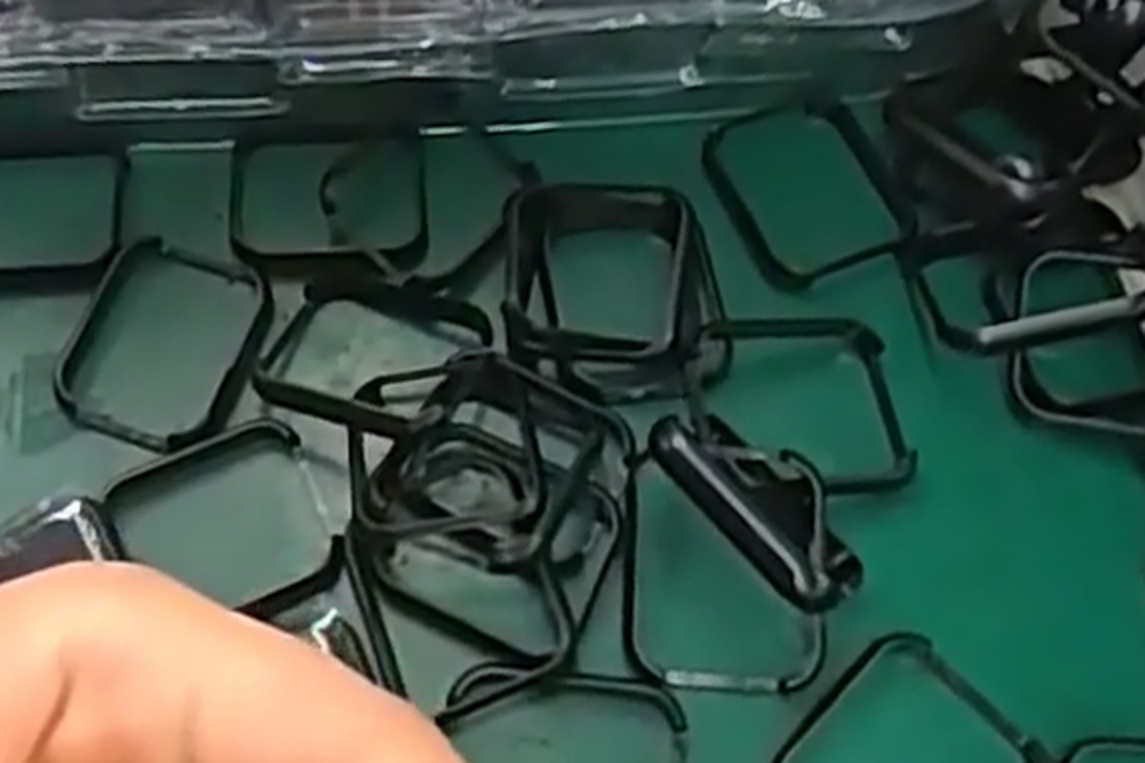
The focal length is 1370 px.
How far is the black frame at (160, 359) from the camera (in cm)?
30.2
